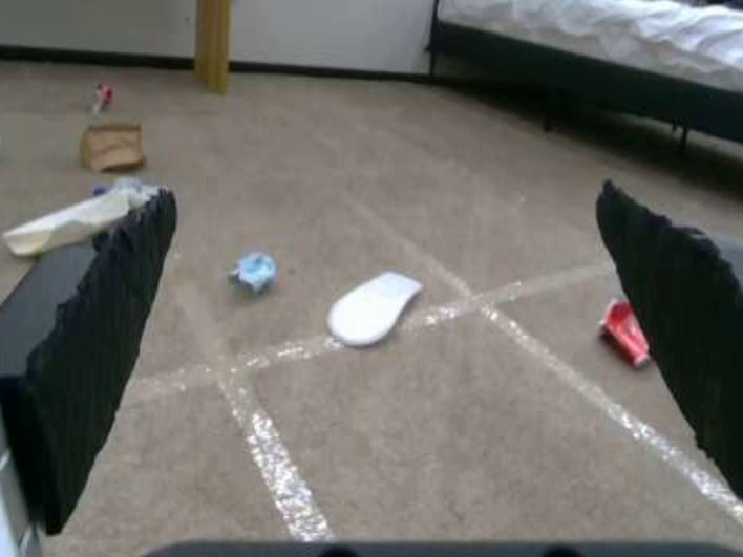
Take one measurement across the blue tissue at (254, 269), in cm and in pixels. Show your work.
Real size ≈ 7.3 cm
Endpoints: (239, 260), (272, 280)
Apparent size = √((272 − 239)² + (280 − 260)²) = 39 px
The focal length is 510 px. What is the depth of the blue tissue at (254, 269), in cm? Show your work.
Distance = focal length × real size / apparent size = 510 × 7.3 / 39 = 95.5 cm
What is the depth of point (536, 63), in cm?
273.7
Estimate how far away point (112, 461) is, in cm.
59.5
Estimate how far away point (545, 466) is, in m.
0.686
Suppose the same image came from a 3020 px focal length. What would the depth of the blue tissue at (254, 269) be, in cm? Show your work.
Distance = focal length × real size / apparent size = 3020 × 7.3 / 39 = 565.3 cm
